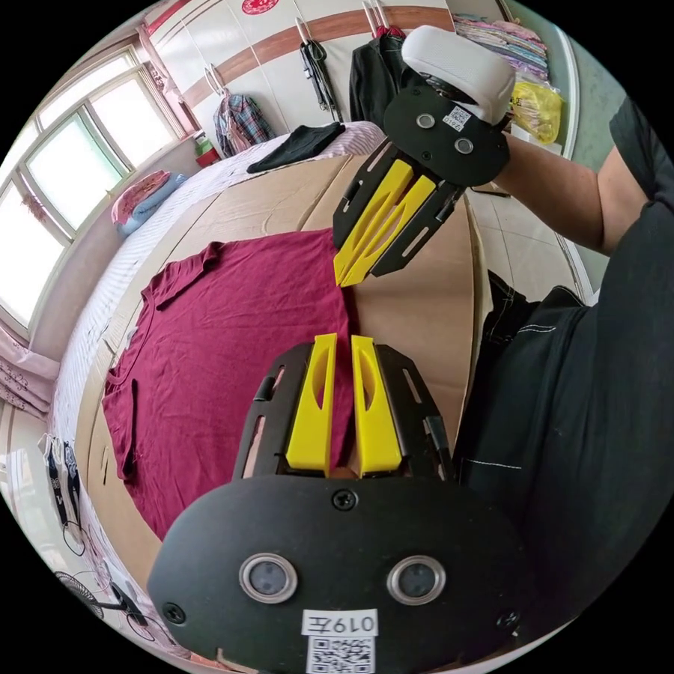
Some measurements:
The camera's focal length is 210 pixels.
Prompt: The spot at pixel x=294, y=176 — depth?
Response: 54.7 cm.

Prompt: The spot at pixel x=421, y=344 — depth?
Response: 25.1 cm.

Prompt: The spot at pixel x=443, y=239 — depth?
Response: 30.6 cm.

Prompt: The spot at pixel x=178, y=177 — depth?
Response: 157.8 cm.

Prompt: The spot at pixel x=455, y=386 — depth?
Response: 22.2 cm.

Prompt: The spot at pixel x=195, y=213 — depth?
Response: 76.6 cm.

